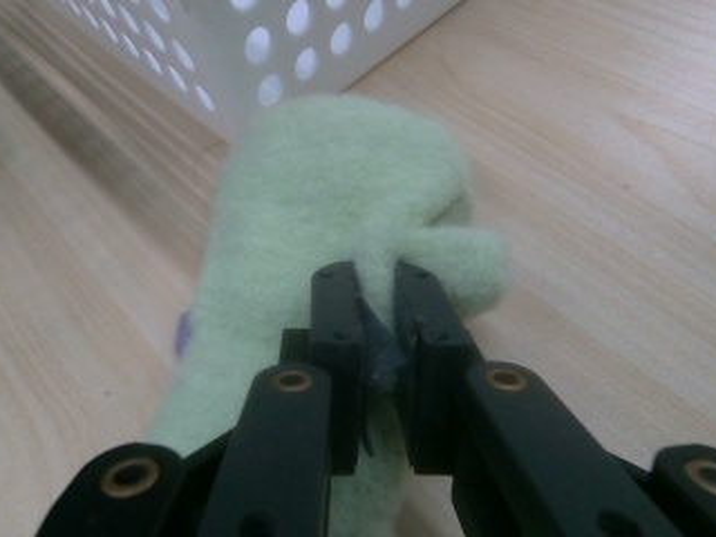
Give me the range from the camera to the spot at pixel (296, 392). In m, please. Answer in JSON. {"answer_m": 0.065}
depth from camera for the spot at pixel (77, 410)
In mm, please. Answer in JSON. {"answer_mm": 123}
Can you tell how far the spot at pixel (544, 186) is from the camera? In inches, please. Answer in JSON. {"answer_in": 5.8}
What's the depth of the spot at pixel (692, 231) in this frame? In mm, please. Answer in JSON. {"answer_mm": 136}
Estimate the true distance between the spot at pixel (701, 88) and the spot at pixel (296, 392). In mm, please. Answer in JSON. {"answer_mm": 169}
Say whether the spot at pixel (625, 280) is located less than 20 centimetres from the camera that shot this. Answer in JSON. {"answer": true}
